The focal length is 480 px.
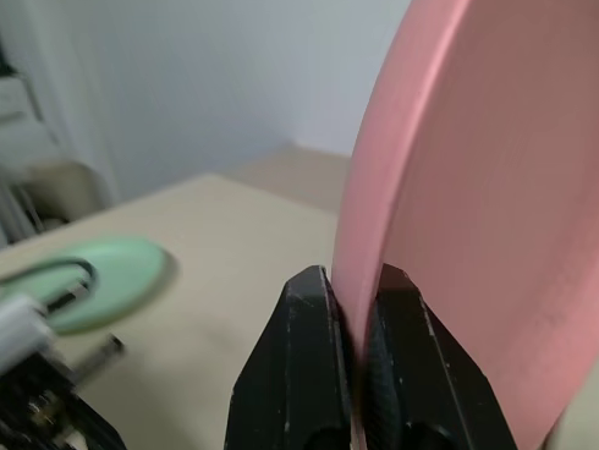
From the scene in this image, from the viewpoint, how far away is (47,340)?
0.957 feet

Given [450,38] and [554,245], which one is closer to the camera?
[450,38]

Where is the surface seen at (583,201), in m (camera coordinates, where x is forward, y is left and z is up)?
(0.176, -0.104, 0.009)

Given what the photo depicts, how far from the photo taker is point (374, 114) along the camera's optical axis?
0.238 ft

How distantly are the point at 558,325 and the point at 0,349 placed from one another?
287mm

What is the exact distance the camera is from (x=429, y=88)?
0.201 feet

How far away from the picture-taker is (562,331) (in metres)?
0.18

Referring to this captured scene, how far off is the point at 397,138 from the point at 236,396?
1.57 inches

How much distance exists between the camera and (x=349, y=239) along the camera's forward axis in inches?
2.86

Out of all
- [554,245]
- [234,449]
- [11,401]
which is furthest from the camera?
[11,401]

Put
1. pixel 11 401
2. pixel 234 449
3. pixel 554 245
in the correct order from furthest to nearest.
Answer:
pixel 11 401, pixel 554 245, pixel 234 449

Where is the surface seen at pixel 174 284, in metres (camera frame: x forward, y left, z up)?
(0.590, 0.154, -0.073)

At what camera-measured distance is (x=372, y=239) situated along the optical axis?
67 millimetres

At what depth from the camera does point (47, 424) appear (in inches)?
11.14

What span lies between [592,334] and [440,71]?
16.9 cm

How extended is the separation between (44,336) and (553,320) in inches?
10.87

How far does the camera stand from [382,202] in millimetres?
65

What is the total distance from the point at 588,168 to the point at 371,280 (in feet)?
0.45

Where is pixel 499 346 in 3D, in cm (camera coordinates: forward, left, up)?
(17.1, -7.2, -4.4)

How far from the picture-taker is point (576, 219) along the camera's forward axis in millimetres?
178

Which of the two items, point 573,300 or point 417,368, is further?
point 573,300

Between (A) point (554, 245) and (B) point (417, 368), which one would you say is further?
(A) point (554, 245)

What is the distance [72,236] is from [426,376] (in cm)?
81.1
